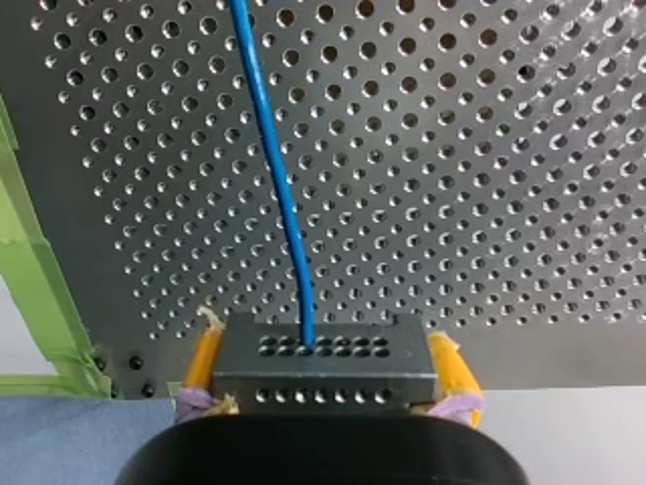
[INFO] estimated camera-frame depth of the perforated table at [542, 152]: 34 cm
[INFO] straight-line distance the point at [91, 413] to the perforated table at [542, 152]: 43 cm
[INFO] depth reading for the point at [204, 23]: 31 cm
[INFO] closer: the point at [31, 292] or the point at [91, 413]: The point at [31, 292]
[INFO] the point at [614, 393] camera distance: 44 cm
